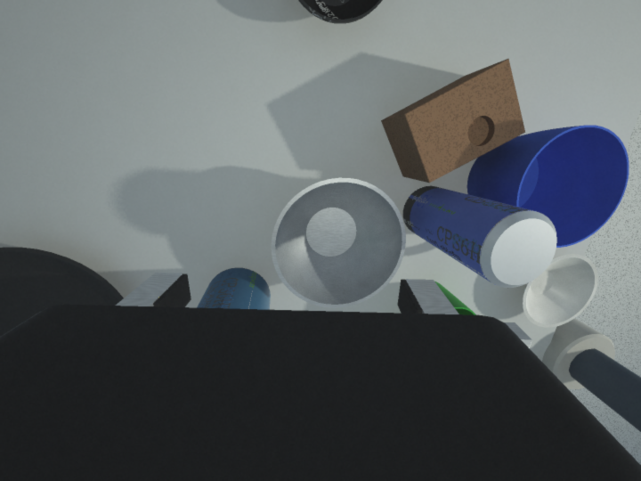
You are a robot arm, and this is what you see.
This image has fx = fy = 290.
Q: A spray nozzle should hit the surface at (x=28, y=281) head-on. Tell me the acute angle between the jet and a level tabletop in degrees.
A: 90
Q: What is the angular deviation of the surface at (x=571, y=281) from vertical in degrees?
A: 50
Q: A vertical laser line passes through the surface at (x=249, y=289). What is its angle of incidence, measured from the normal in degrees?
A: 90
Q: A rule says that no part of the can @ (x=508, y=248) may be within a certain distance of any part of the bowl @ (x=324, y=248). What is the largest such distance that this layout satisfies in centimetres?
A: 1.6
